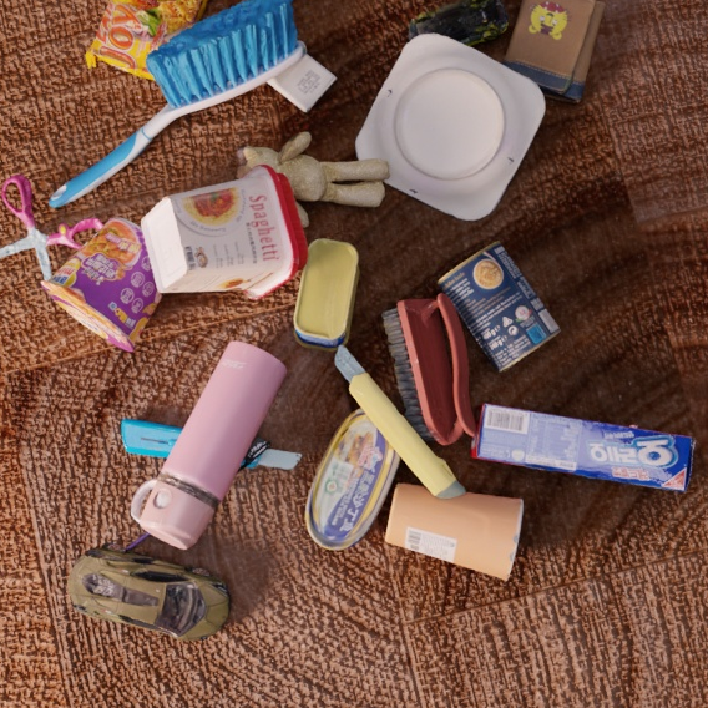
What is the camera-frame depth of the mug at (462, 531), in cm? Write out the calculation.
Edge pixels: (388, 516), (518, 541)
Actual span parallel to the image plane: about 12.8 cm
Apparent span = sqrt((518 - 388)^2 + (541 - 516)^2) = 132 px
Focal length: about 1140 px
Depth = focal length * actual span / apparent span = 1140 * 12.8 / 132 = 110.5 cm
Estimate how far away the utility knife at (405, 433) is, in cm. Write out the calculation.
Edge pixels: (334, 359), (455, 497)
Actual span parallel to the image plane: about 17.6 cm
Apparent span = sqrt((455 - 334)^2 + (497 - 359)^2) = 184 px
Depth = focal length * actual span / apparent span = 1140 * 17.6 / 184 = 109.0 cm
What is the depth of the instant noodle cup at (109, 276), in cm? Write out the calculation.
Edge pixels: (60, 307), (140, 227)
Actual span parallel to the image plane: about 11.1 cm
Apparent span = sqrt((140 - 60)^2 + (307 - 227)^2) = 113 px
Depth = focal length * actual span / apparent span = 1140 * 11.1 / 113 = 112.0 cm
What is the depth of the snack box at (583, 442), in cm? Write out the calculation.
Edge pixels: (478, 429), (692, 463)
Actual span parallel to the image plane: about 21.2 cm
Apparent span = sqrt((692 - 478)^2 + (463 - 429)^2) = 217 px
Depth = focal length * actual span / apparent span = 1140 * 21.2 / 217 = 111.4 cm
